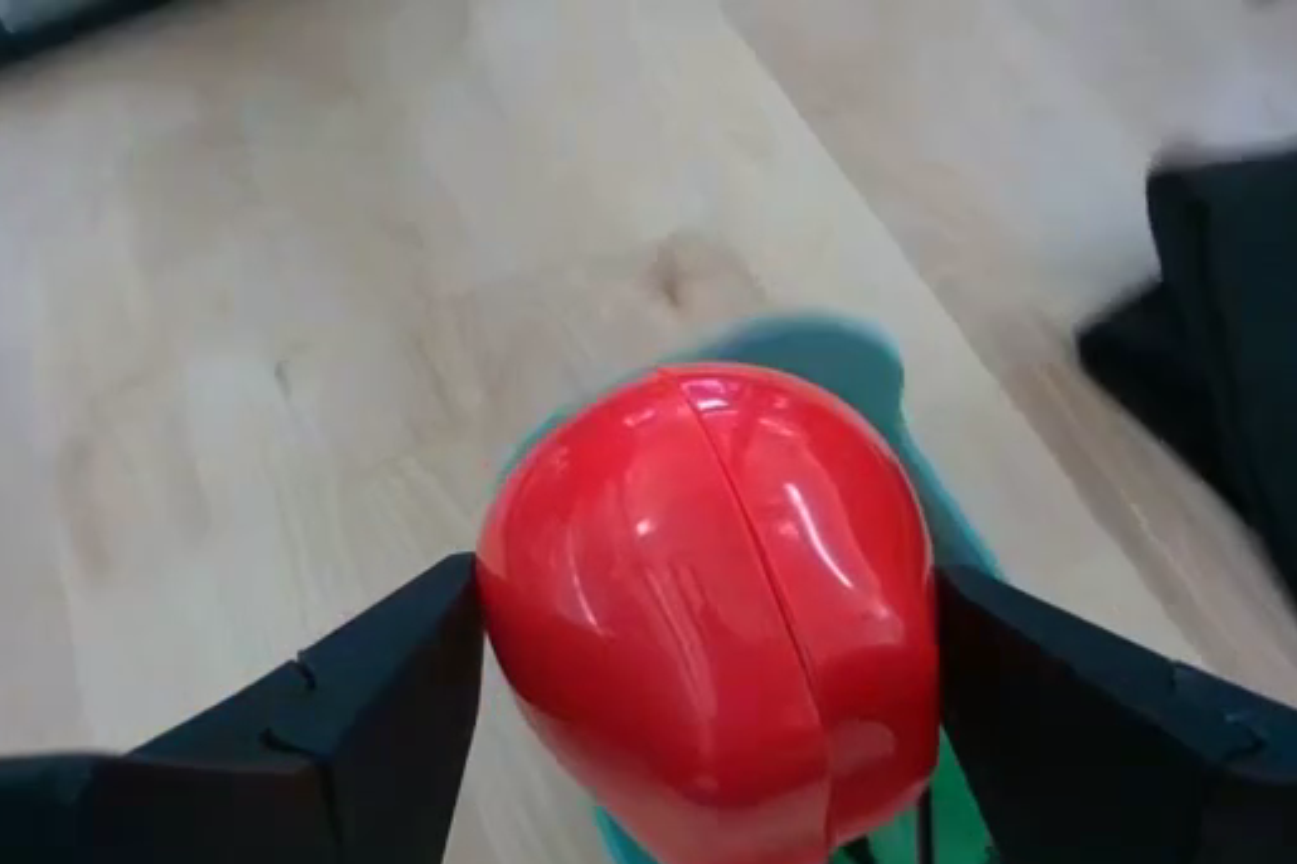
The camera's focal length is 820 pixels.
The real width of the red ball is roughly 5.3 centimeters.
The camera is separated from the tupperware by 25.2 centimeters.
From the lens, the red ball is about 8.4 centimeters away.
